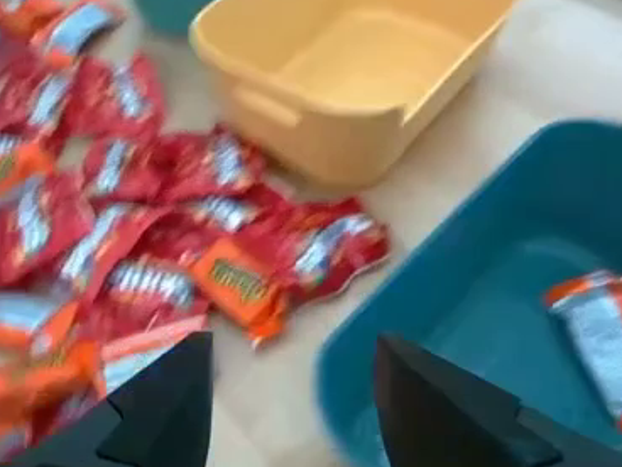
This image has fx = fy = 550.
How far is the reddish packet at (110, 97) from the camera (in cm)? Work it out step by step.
Physical size ≈ 6.6 cm
Edge pixels: (75, 97), (163, 97)
Apparent size = 163 − 75 = 88 px
Distance from the camera = focal length × physical size / apparent size = 550 × 6.6 / 88 = 41.2 cm
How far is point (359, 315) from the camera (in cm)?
21.0
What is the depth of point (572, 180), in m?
0.275
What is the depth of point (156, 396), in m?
0.075
